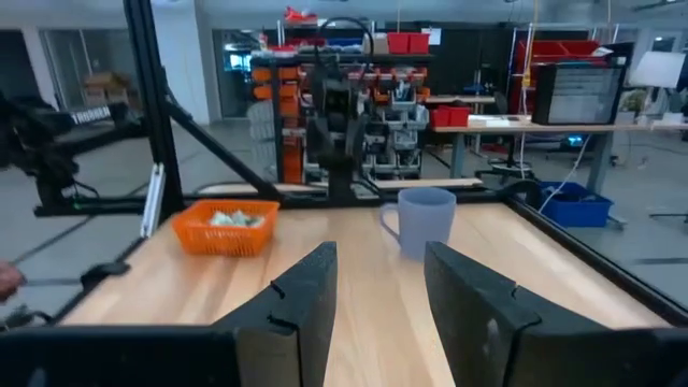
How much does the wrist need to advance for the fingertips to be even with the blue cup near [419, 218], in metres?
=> 0.370 metres.
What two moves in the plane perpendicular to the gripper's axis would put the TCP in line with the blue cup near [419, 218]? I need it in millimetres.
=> Right 97 millimetres; down 155 millimetres.
